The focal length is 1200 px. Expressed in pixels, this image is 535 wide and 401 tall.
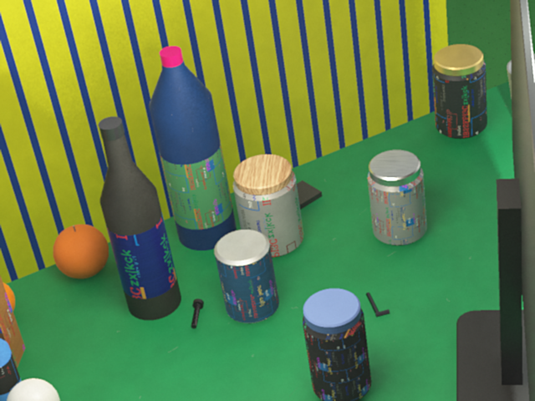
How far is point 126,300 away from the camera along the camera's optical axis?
1.664 meters

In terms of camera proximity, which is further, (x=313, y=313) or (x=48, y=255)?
(x=48, y=255)

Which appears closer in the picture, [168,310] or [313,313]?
[313,313]

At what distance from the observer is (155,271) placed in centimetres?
161.2

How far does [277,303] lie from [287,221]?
0.130m

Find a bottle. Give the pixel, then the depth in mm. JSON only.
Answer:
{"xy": [191, 154], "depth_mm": 1666}

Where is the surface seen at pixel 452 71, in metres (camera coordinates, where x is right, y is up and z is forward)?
(0.282, 0.197, 1.836)

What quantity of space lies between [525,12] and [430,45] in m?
1.189

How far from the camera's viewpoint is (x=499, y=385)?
1462mm

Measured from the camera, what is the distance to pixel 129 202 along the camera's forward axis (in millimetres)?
1545

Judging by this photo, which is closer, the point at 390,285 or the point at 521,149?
the point at 521,149

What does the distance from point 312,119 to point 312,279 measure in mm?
685

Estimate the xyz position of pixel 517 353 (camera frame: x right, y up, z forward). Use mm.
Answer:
(297, -182, 1428)

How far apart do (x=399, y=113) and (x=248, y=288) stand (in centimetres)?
92.0

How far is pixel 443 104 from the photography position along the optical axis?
1878 mm

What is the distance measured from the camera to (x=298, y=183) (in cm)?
185.6

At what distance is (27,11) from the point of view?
6.356ft

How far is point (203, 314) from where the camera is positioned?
165.4 centimetres
